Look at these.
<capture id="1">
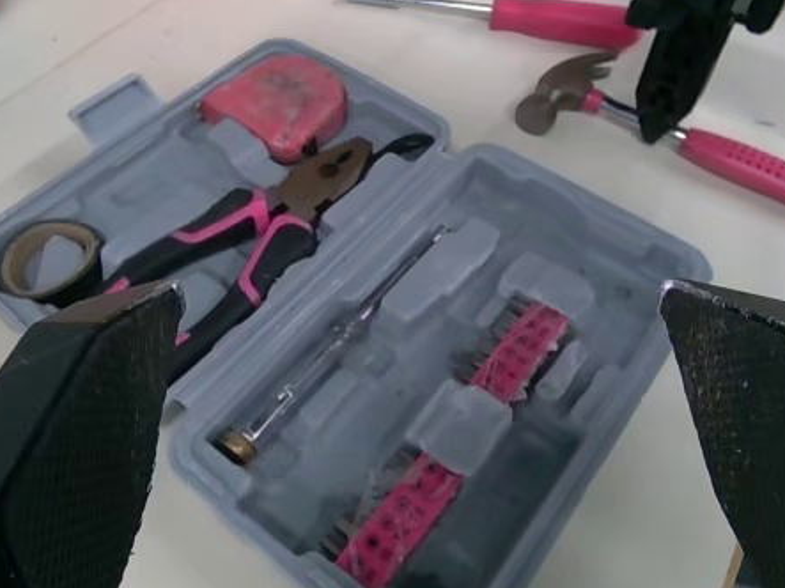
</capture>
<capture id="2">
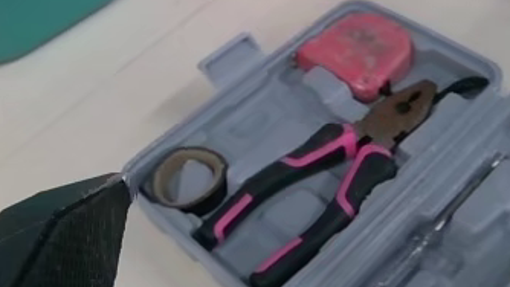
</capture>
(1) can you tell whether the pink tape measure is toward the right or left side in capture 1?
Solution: left
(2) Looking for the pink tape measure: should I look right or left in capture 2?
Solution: right
